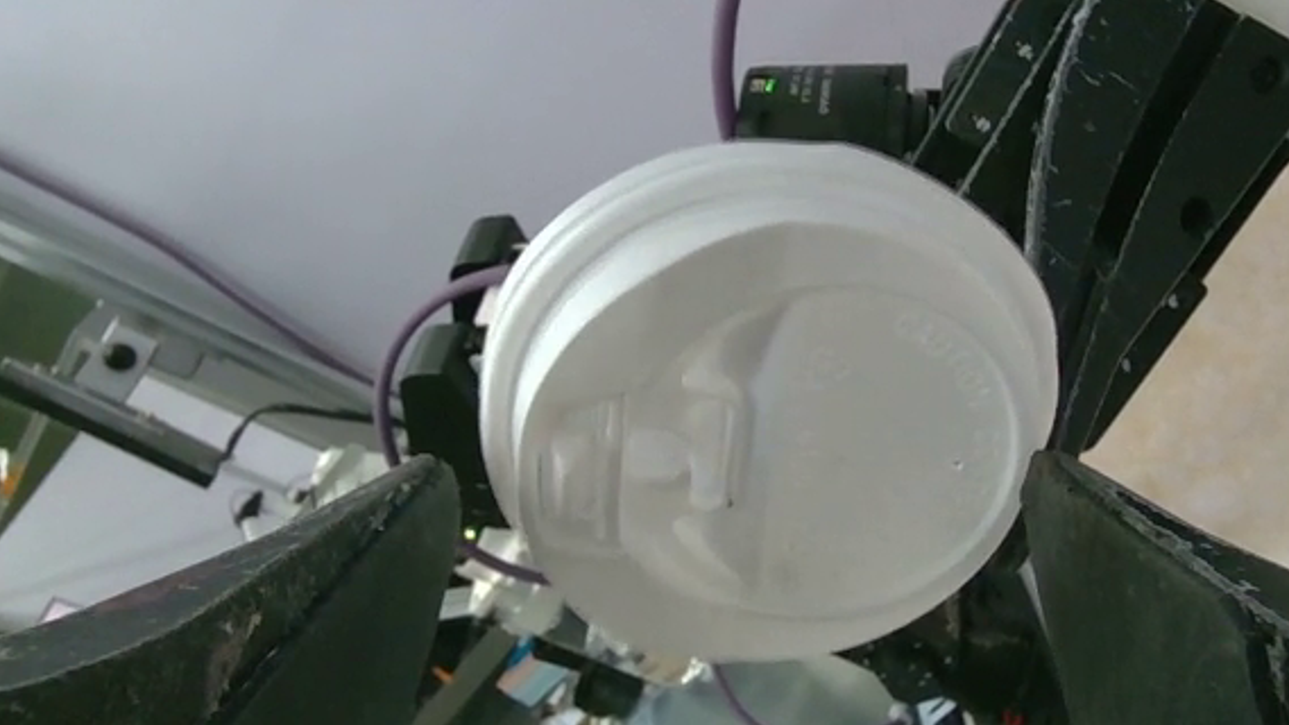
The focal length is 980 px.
> gripper aperture needed for the white sip lid @ (769, 374)? Roughly is fine.
8 cm
